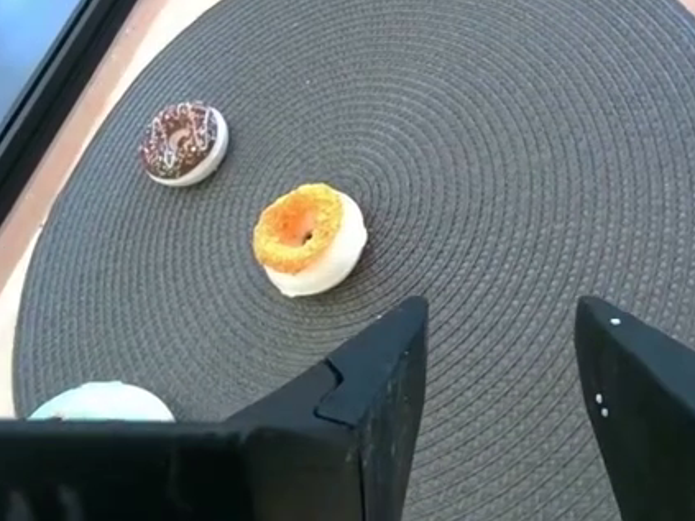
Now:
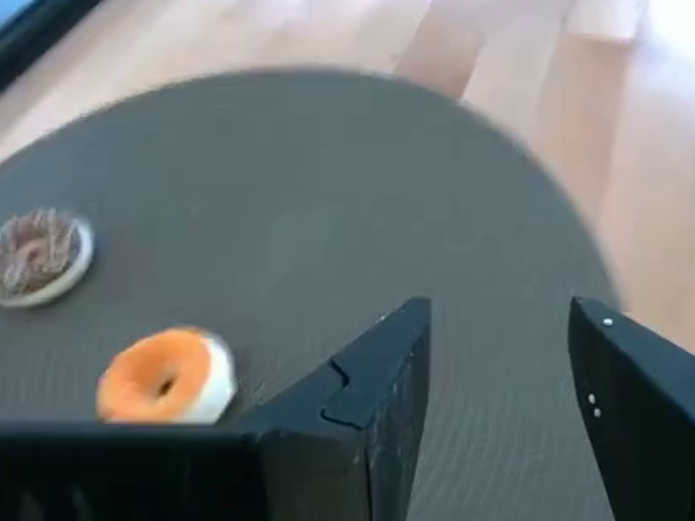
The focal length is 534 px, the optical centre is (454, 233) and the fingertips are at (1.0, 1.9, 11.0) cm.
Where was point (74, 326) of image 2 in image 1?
[226, 196]
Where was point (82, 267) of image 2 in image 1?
[223, 146]
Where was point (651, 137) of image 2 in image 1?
out of view
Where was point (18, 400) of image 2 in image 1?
[194, 259]
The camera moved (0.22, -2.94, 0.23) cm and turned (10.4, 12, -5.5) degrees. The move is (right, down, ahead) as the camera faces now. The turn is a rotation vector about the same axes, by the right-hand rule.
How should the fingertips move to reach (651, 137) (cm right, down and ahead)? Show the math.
In image 1: out of view, so can't triangulate
Estimated depth ≈ 30.3 cm
Right of the camera = (x − centre x) × depth ÷ focal length = (651 − 454) × 30.3 ÷ 534 = 11.2 cm
Down from the camera = (y − centre y) × depth ÷ focal length = (137 − 233) × 30.3 ÷ 534 = -5.4 cm
Offset = (right, down, depth) − fingertips = (11.2, -5.4, 30.3) − (1.0, 1.9, 11.0) = (10.2, -7.3, 19.3) cm
Is that point where the fingertips would close? no
